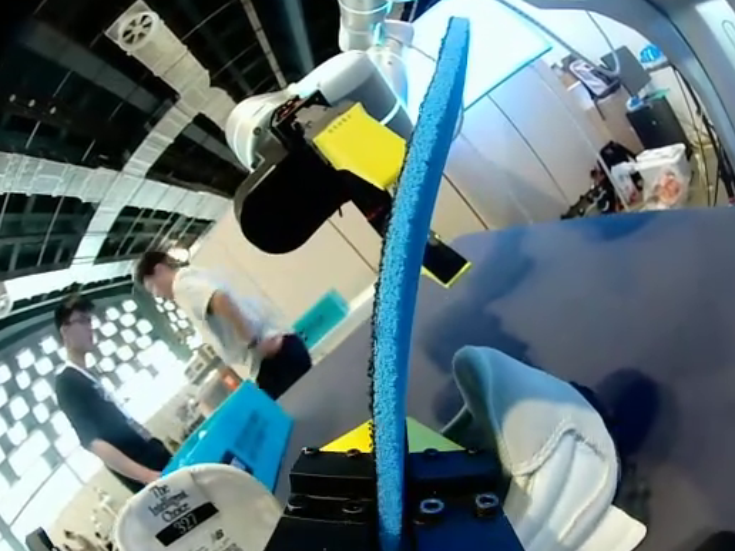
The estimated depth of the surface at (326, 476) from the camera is 7 cm.
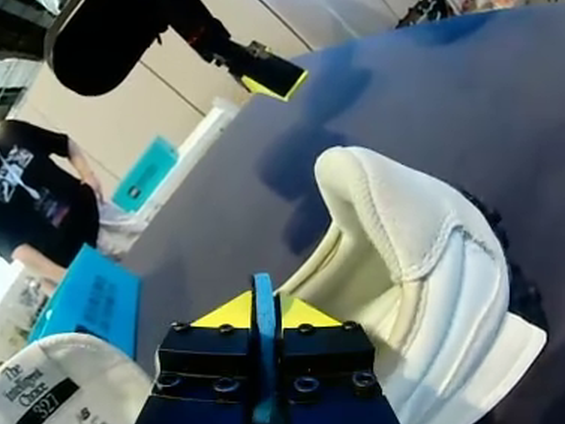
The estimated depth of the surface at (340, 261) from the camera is 12 cm.
